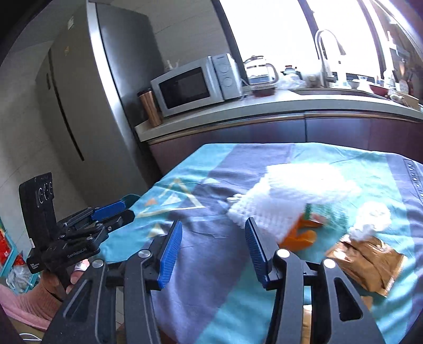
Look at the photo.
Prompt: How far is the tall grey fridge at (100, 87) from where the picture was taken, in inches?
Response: 20.0 inches

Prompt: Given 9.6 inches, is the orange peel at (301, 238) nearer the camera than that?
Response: yes

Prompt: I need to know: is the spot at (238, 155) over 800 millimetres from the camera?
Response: no

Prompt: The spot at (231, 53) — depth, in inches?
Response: 34.5 inches

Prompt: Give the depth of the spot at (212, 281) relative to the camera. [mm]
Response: 169 millimetres

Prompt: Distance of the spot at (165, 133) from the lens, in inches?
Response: 27.3 inches

